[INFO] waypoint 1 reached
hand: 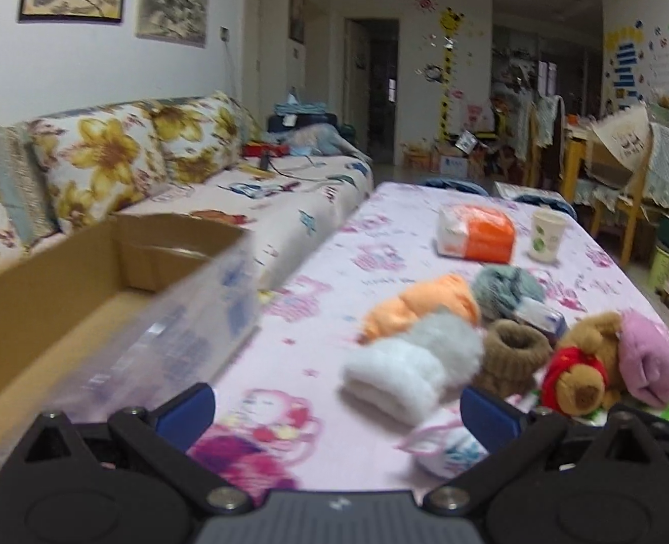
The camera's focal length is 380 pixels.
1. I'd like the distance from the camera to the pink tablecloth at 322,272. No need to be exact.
0.49 m.
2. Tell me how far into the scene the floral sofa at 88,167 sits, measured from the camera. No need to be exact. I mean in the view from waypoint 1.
0.82 m.
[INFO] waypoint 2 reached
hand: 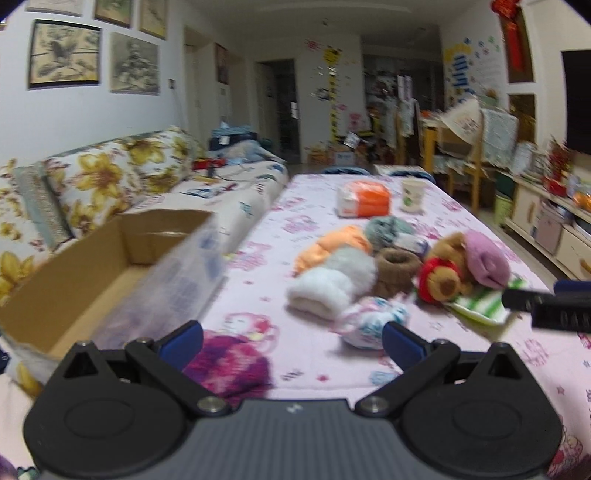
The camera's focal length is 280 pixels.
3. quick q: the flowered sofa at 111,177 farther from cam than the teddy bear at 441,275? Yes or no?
Yes.
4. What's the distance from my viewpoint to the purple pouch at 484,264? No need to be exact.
0.27 m.
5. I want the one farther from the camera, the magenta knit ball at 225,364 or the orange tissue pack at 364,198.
The orange tissue pack.
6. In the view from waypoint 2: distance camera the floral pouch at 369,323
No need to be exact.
0.25 m.
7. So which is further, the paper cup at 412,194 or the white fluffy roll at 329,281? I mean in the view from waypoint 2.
The paper cup.
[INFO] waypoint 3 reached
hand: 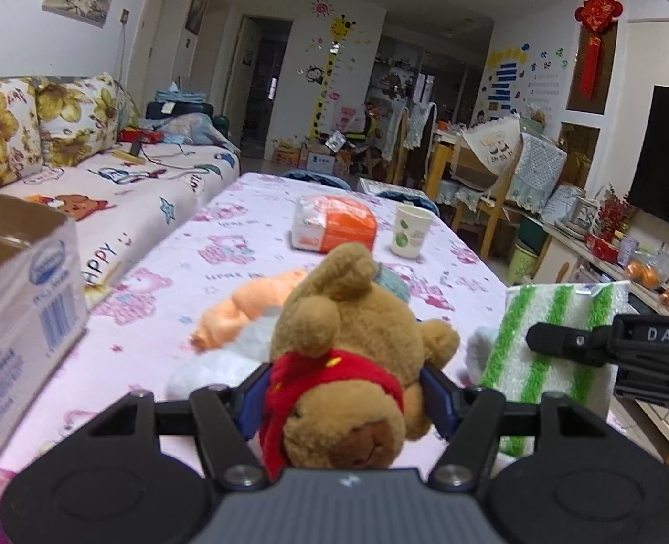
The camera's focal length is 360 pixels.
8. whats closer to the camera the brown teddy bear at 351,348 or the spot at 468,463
The spot at 468,463.
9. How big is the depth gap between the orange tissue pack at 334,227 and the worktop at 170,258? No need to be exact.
0.09 m.
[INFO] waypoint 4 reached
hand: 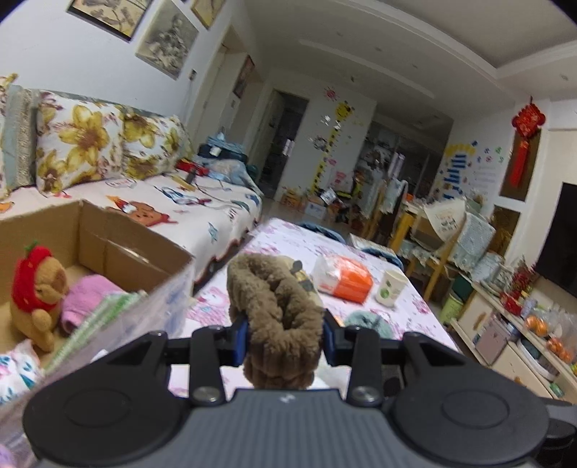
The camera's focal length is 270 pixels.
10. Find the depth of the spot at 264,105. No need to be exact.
3.52 m.
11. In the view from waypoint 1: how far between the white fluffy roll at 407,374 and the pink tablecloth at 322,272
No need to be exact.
0.26 m.
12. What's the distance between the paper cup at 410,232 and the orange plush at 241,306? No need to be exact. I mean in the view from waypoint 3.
0.36 m.
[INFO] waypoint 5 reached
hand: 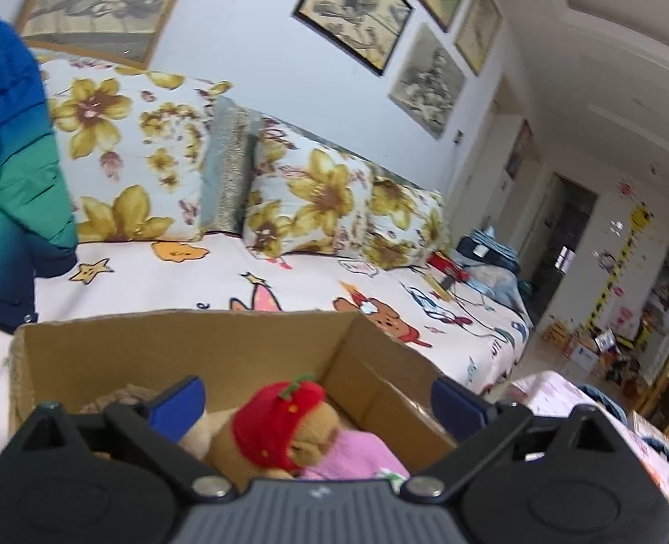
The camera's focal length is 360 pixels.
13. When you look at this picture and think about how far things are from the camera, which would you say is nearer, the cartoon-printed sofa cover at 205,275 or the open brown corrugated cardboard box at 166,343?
The open brown corrugated cardboard box.
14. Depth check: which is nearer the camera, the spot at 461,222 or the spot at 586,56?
The spot at 586,56.
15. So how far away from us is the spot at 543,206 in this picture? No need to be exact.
3.50 m.
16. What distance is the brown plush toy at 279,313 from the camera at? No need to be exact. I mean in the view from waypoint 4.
0.12 m.
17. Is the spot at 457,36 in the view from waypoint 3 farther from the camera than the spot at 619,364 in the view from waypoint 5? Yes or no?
Yes.
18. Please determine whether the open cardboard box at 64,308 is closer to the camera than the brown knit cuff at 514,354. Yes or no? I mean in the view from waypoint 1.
No.
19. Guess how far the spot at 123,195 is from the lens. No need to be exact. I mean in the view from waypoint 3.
0.82 m.
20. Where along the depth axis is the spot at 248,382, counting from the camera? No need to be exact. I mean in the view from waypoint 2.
0.20 m.
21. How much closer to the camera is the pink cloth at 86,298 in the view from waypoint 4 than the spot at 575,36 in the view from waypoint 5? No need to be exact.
1.28 m.
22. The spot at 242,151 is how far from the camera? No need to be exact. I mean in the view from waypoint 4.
1.90 m.
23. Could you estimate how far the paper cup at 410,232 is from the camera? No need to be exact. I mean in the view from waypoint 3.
0.55 m.
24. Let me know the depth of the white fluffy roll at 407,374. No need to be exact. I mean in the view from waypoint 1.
0.25 m.
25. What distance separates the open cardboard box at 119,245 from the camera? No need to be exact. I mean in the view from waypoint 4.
0.28 m.
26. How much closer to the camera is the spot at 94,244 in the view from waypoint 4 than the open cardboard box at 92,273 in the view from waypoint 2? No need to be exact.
0.05 m.
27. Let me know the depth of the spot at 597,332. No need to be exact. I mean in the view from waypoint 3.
0.15 m.
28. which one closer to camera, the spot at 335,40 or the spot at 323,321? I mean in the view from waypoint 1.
The spot at 323,321.
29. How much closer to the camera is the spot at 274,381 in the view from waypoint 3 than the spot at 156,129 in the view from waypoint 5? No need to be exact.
0.48 m.
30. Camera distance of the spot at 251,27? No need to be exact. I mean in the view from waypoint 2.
2.53 m.
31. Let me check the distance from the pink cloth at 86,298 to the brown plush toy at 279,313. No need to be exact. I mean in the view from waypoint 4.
0.21 m.
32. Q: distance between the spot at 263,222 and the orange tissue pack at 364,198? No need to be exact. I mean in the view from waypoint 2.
0.23 m.
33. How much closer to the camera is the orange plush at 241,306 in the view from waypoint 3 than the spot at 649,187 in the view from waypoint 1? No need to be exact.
1.04 m.
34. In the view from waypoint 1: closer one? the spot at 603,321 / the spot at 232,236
The spot at 603,321.
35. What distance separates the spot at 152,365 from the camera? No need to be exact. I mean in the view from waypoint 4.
0.07 m.
